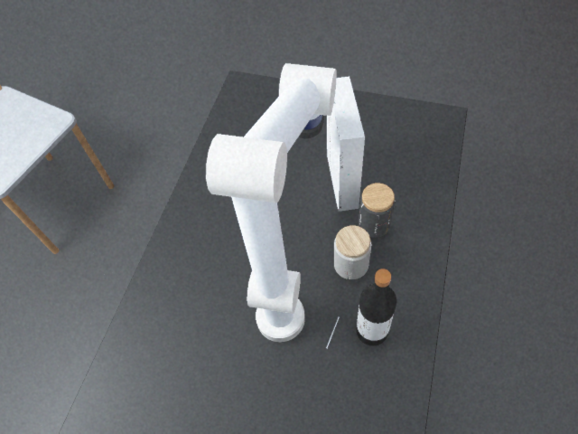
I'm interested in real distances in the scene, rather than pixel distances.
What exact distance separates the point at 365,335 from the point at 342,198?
371 mm

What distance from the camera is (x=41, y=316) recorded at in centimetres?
214.0

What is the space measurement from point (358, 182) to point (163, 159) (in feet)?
4.818

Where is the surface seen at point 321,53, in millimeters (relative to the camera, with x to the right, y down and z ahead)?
(182, -898, 2850)

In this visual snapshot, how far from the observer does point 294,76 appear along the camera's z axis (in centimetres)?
95.4

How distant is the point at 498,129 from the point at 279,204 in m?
1.543

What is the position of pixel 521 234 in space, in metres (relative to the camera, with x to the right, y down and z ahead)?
(0.997, 0.076, 2.183)

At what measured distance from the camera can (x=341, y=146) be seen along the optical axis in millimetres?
1175

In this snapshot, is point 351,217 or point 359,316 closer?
point 359,316

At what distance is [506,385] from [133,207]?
1.723 m

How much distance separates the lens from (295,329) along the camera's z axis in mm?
1205

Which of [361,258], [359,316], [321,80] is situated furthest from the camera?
[361,258]

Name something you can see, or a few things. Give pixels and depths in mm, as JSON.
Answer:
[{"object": "bottle", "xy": [376, 310], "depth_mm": 1039}, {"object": "jar", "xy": [352, 252], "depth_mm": 1193}, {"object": "box", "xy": [345, 146], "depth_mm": 1176}]

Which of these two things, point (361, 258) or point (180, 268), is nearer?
point (361, 258)

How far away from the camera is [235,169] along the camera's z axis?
709mm

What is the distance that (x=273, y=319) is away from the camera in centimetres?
117.1

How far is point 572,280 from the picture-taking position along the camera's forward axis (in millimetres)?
2058

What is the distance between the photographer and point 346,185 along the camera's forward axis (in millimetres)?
1308
